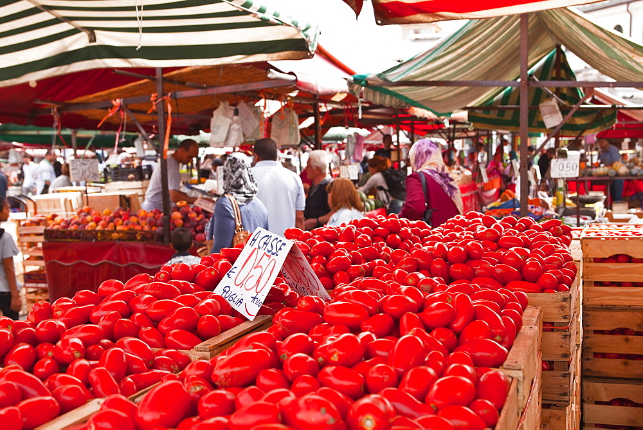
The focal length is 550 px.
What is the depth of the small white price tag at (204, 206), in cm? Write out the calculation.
Opposite edges: (193, 202), (214, 211)
True size ≈ 24.6 cm
Apparent size = √((214 - 193)² + (211 - 202)²) = 23 px
Depth = focal length · true size / apparent size = 550 · 24.6 / 23 = 588.3 cm
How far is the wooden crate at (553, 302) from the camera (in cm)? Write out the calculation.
Opposite edges: (527, 294), (578, 294)
True size ≈ 20.9 cm
Apparent size = 578 - 527 = 51 px
Depth = focal length · true size / apparent size = 550 · 20.9 / 51 = 225.4 cm
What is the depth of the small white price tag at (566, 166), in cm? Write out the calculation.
Opposite edges: (550, 166), (579, 166)
True size ≈ 35.1 cm
Apparent size = 579 - 550 = 29 px
Depth = focal length · true size / apparent size = 550 · 35.1 / 29 = 665.7 cm
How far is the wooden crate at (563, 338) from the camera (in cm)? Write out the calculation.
Opposite edges: (576, 315), (543, 360)
True size ≈ 22.7 cm
Apparent size = √((576 - 543)² + (360 - 315)²) = 56 px
Depth = focal length · true size / apparent size = 550 · 22.7 / 56 = 222.9 cm
